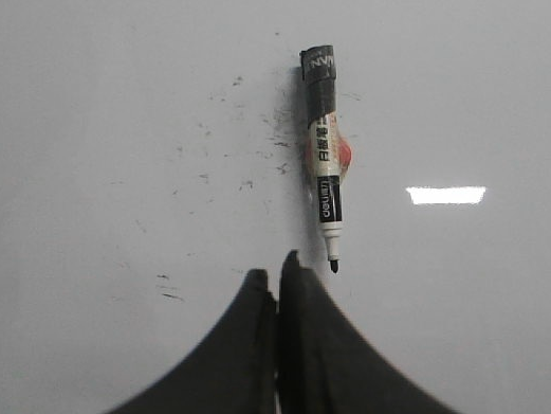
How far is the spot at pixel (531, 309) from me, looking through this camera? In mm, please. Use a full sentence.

The spot at pixel (531, 309) lies at roughly 333 mm from the camera.

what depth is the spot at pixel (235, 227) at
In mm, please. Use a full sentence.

The spot at pixel (235, 227) lies at roughly 337 mm from the camera.

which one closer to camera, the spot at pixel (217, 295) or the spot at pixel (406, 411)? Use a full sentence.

Checking the spot at pixel (217, 295) against the spot at pixel (406, 411), the one with less depth is the spot at pixel (406, 411).

